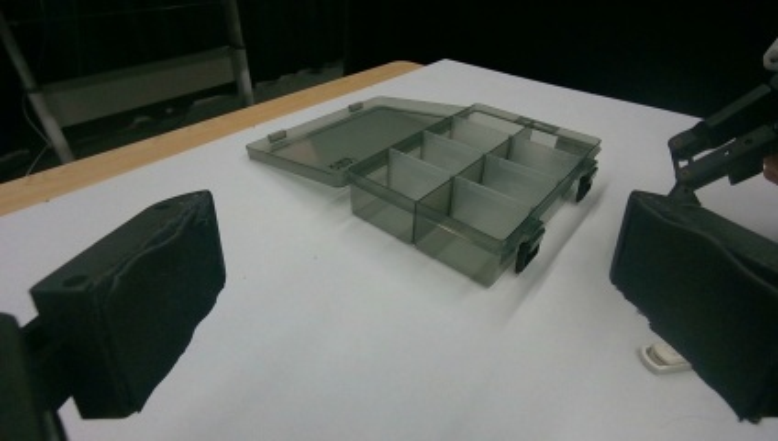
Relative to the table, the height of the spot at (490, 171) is 30 millimeters.
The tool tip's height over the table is 130 millimeters.
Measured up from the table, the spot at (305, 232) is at 0 millimeters.
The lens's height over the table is 191 millimeters.
